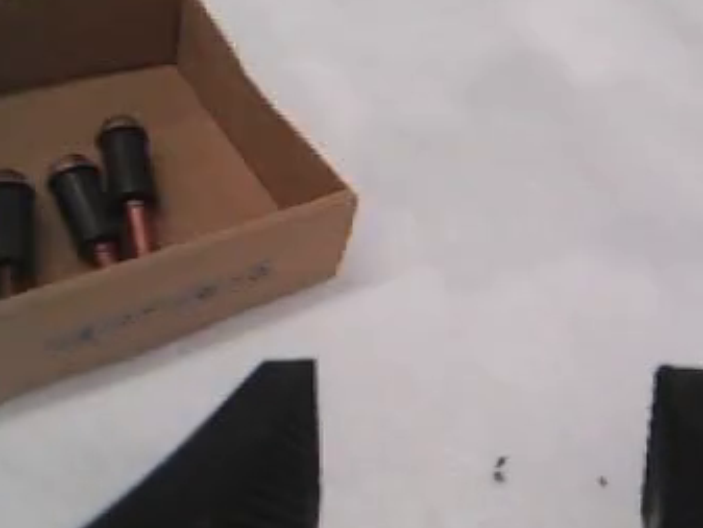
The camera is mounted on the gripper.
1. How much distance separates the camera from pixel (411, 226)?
~371 mm.
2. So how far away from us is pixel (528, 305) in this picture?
~354 mm.
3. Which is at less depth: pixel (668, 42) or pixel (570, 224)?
Pixel (570, 224).
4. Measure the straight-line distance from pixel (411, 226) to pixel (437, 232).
~9 mm.
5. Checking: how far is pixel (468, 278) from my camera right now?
~358 mm.
